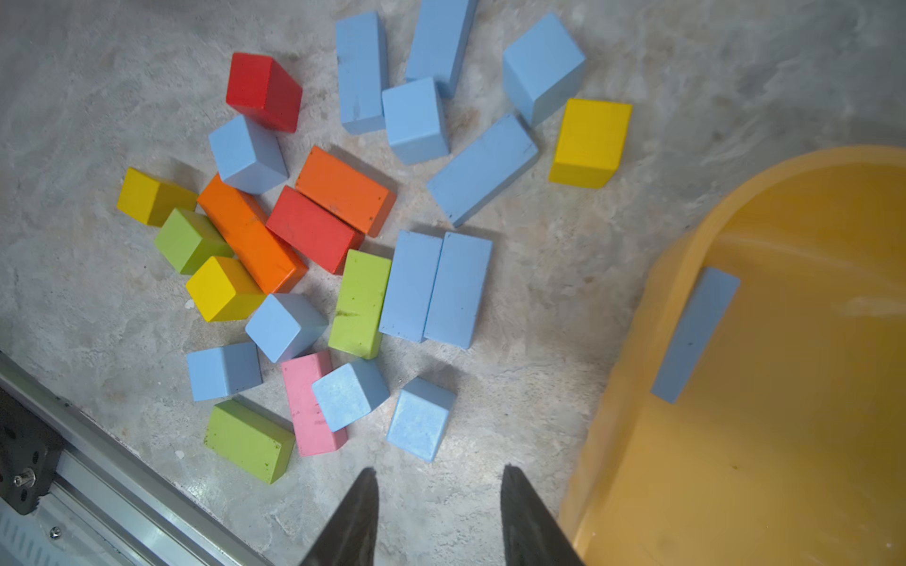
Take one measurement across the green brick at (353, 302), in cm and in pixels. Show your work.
True size ~ 3.0 cm
Opposite edges: (337, 299), (382, 309)
Apparent size = sqrt((382 - 337)**2 + (309 - 299)**2) = 46 px
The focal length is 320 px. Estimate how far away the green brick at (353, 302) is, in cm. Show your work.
Distance = focal length * true size / apparent size = 320 * 3.0 / 46 = 20.9 cm
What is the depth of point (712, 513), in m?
0.167
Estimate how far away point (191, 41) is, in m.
0.251
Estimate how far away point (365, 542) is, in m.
0.075
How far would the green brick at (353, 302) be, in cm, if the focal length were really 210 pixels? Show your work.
Distance = focal length * true size / apparent size = 210 * 3.0 / 46 = 13.7 cm
